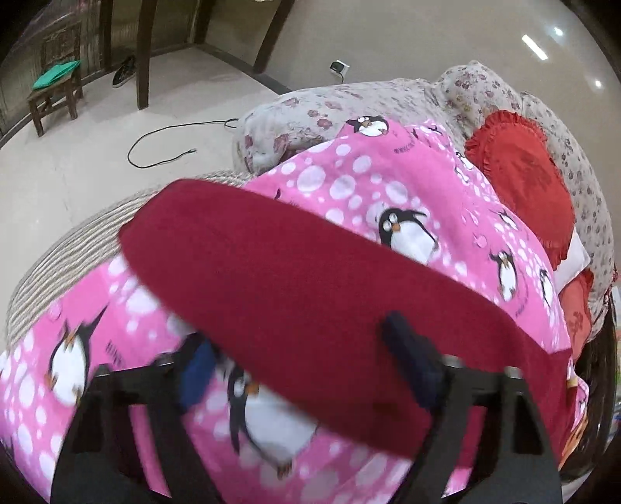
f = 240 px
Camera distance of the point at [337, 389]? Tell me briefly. The depth of the point at [337, 389] is 3.7 in.
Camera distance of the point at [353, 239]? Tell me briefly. The depth of the point at [353, 239] is 5.7 in.
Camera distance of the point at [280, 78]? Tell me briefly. The depth of the point at [280, 78] is 46.6 in.
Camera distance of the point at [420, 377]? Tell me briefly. The depth of the point at [420, 377] is 2.7 in.
